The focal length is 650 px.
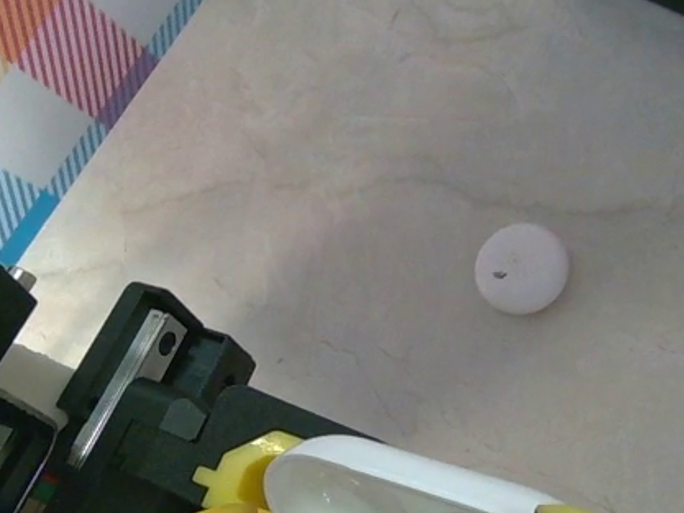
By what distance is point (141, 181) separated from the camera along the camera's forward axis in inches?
22.14

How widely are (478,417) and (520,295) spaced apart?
2.66 inches

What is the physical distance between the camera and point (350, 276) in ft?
1.345

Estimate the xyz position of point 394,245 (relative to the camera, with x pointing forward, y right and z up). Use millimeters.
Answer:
(401, 33, 7)

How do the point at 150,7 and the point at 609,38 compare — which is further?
the point at 150,7

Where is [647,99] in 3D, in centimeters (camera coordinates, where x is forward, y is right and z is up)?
(35.0, 16.9, 8.7)

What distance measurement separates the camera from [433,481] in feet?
0.330

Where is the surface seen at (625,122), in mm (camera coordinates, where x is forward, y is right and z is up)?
(351, 157, 75)

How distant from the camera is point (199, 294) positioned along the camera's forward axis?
0.475 metres

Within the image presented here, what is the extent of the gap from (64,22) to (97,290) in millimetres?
255

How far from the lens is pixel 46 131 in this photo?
0.640 meters

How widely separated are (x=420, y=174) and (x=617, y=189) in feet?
0.402

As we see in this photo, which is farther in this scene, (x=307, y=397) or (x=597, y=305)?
(x=307, y=397)

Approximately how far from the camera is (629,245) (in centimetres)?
32.4

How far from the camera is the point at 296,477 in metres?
0.111

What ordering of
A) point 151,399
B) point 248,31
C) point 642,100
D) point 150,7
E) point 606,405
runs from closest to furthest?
point 151,399 → point 606,405 → point 642,100 → point 248,31 → point 150,7

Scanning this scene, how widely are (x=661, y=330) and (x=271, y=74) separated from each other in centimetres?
35.7

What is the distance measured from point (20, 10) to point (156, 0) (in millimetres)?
125

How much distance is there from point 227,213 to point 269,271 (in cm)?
7.1

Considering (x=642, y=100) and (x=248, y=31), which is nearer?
(x=642, y=100)

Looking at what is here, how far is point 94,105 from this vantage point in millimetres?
660

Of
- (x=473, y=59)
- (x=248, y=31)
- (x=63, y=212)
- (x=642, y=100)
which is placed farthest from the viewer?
(x=63, y=212)

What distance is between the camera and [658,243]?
0.317 m
